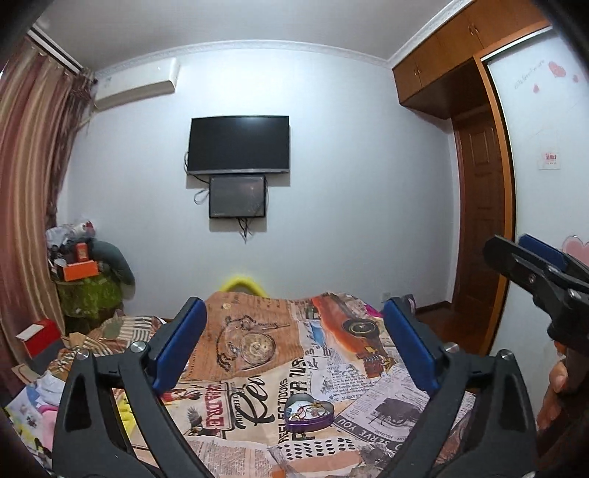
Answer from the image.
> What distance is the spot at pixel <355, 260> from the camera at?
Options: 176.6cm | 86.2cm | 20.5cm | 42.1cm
176.6cm
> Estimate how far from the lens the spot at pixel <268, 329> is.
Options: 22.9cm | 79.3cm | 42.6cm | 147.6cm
79.3cm
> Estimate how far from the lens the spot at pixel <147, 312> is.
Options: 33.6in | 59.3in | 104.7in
59.3in
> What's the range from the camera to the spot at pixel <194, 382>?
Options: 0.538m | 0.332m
0.538m
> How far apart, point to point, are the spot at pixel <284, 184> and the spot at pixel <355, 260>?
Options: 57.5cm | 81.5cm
81.5cm
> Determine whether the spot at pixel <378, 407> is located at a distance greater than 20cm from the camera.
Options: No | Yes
Yes
